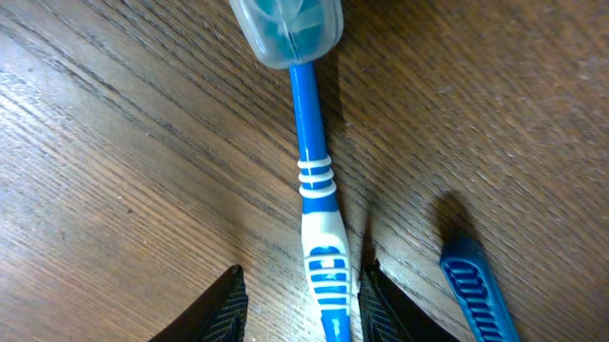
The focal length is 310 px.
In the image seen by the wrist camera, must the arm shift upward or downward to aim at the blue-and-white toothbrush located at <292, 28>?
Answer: up
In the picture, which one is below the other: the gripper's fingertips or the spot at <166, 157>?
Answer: the gripper's fingertips
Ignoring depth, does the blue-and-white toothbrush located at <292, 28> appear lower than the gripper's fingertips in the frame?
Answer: no
